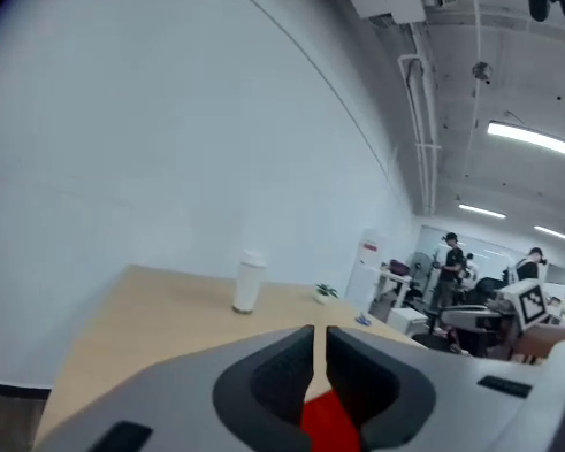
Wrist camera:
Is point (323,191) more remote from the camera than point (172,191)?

yes

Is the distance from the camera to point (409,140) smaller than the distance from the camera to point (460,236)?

yes

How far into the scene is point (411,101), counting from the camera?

Point (411,101) sits about 1.38 metres away.

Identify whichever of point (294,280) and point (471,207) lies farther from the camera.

That's point (471,207).

